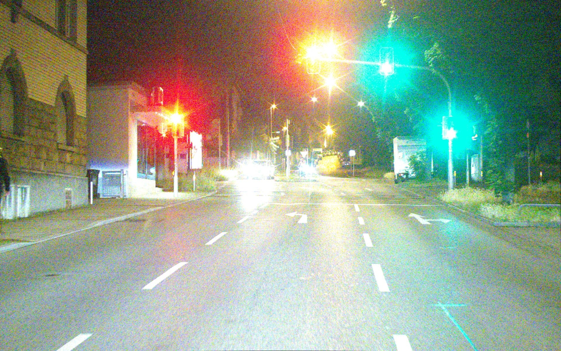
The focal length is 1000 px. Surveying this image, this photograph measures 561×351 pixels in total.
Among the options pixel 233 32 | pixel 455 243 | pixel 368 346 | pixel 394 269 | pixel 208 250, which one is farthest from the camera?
pixel 233 32

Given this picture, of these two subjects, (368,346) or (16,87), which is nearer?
(368,346)

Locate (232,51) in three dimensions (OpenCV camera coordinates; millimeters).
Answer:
(-2181, -5662, 47371)

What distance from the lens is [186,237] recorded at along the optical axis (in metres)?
19.9

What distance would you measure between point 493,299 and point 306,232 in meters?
10.0

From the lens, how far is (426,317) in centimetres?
993

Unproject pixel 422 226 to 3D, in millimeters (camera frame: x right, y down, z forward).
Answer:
(3355, 1273, 23353)

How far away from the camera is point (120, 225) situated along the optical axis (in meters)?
23.5

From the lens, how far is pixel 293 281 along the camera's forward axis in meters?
12.8

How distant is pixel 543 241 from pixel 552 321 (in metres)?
9.88

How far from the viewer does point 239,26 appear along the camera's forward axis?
155ft

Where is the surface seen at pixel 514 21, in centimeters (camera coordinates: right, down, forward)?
(615, -388, 2606)

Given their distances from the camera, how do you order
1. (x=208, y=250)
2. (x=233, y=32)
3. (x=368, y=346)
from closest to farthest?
1. (x=368, y=346)
2. (x=208, y=250)
3. (x=233, y=32)

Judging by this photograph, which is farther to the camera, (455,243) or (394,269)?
(455,243)

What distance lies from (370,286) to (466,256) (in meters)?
4.22

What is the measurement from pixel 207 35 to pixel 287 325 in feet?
129

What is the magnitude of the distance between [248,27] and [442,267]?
109 ft

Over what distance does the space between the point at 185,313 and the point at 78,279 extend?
3.16 m

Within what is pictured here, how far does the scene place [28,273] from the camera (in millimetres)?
13487

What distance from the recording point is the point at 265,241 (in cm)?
1922

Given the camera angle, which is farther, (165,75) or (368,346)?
(165,75)

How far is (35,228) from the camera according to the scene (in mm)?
21389

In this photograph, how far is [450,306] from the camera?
422 inches
